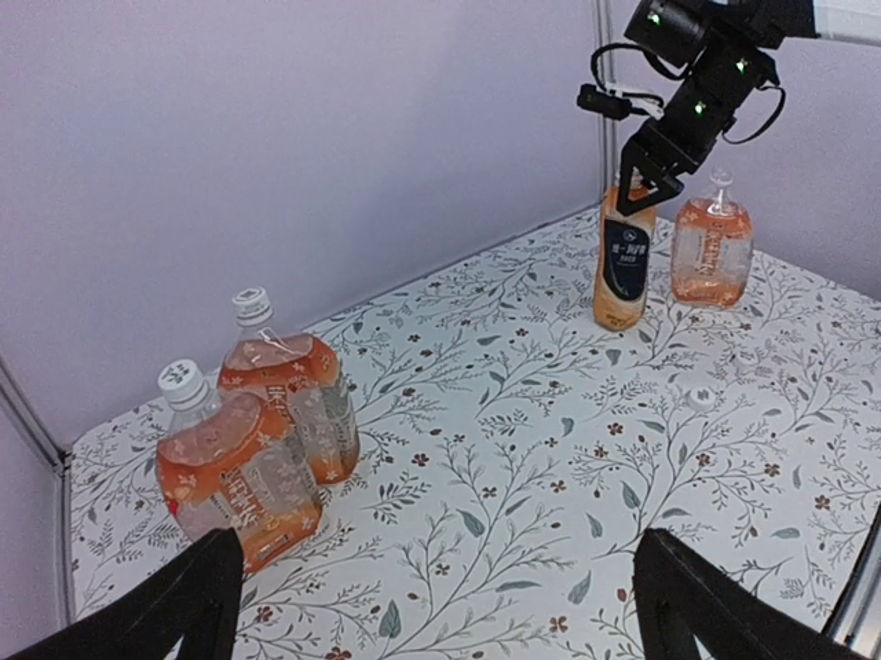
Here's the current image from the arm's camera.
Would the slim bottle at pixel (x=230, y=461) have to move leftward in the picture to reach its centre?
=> no
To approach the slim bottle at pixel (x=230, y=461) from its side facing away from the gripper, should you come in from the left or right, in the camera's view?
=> left
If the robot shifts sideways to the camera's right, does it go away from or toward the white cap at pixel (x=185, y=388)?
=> away from
